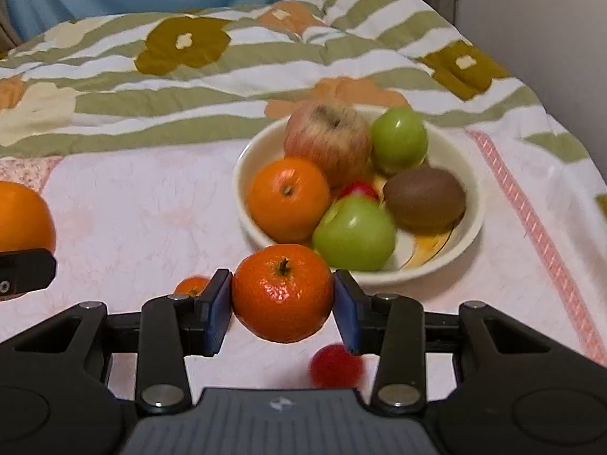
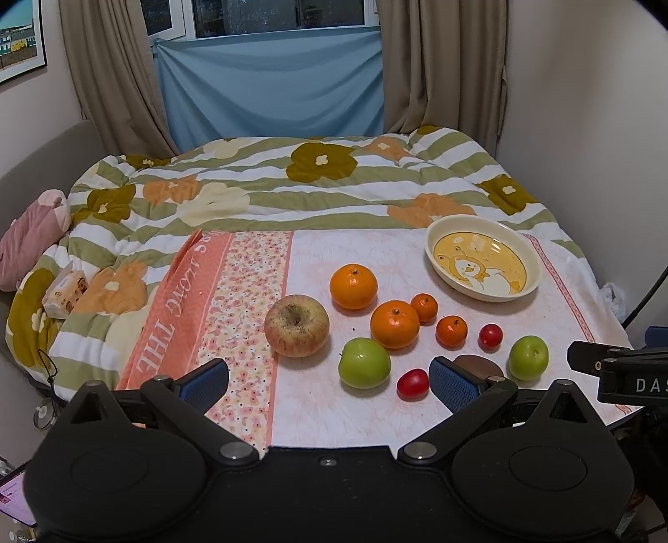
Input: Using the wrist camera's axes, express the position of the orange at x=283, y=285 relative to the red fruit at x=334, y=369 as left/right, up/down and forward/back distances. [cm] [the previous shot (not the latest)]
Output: Left: 2.9cm, up: 7.0cm and back: 8.2cm.
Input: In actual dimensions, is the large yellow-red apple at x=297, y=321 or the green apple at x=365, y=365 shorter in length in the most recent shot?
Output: The green apple.
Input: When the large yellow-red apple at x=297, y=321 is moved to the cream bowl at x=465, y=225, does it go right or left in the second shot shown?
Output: Right.
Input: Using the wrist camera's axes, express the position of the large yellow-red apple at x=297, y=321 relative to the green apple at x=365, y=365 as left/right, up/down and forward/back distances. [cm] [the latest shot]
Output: Left: 7.0cm, up: 4.1cm and forward: 3.1cm.
